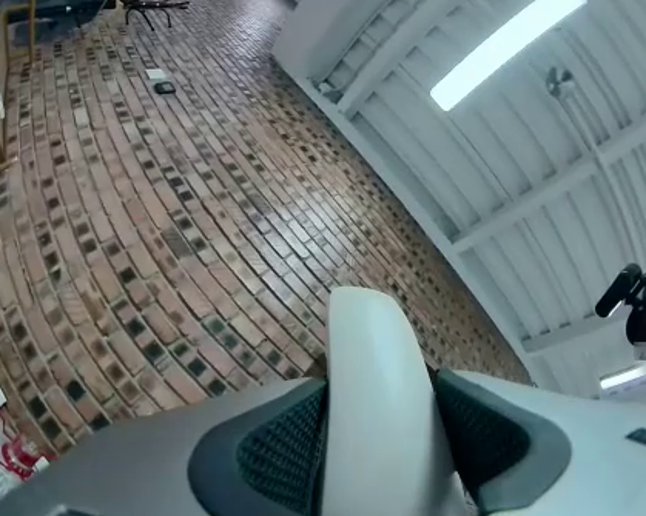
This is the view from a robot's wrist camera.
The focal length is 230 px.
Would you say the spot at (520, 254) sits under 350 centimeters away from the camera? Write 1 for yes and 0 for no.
1
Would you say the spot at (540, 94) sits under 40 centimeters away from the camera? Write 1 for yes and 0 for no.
0
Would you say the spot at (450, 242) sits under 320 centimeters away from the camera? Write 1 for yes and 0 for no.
1
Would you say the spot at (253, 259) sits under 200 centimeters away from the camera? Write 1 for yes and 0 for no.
1
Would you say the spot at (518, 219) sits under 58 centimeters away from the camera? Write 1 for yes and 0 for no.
0
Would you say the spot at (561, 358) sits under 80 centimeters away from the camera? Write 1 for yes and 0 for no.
0
